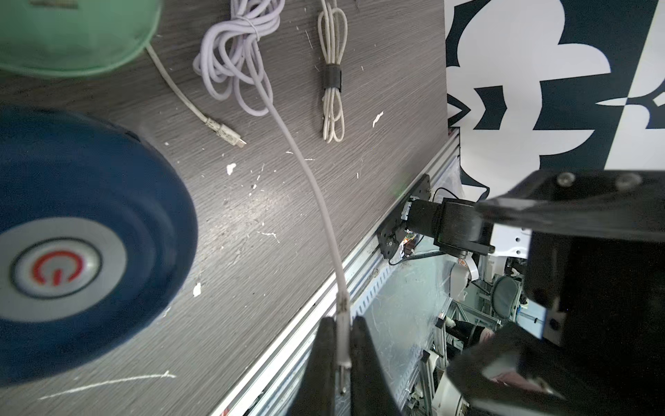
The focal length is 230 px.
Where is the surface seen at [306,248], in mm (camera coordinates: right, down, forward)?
(-41, 57, 294)

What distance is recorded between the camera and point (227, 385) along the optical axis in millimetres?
242

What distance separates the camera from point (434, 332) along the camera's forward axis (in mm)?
769

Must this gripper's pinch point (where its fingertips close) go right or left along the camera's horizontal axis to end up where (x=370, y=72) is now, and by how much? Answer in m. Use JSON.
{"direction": "right", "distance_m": 0.044}

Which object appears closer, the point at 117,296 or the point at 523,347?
the point at 117,296

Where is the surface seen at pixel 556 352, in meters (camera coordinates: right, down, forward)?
(0.111, 0.073, 0.119)

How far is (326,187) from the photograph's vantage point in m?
0.302

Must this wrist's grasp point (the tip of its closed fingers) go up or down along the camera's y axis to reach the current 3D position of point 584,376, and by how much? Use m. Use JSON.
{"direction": "down", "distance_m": 0.024}

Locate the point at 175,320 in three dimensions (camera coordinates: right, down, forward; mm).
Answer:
(-139, 95, 196)

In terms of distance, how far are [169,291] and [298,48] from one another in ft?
0.768

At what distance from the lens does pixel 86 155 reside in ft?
0.226

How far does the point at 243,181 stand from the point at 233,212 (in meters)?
0.029

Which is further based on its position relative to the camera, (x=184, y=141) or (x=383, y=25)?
(x=383, y=25)

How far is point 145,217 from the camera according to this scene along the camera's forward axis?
80 mm

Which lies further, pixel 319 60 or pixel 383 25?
pixel 383 25

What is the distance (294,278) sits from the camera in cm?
28.8

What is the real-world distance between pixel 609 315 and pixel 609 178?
0.195ft

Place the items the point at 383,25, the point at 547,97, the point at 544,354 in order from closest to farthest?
1. the point at 544,354
2. the point at 383,25
3. the point at 547,97

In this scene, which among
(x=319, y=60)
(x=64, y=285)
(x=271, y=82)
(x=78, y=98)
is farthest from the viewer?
(x=319, y=60)

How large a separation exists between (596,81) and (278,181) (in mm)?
604

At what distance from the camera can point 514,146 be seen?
22.33 inches

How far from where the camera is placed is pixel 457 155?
64.6 centimetres

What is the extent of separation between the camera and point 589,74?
43.2cm

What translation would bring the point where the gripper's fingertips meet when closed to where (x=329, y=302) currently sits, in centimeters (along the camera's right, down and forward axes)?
(-1.4, 9.1, 24.7)

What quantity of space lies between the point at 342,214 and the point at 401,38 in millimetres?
280

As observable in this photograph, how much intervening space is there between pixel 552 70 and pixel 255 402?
72.7 cm

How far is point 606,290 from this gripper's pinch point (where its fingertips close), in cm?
12.9
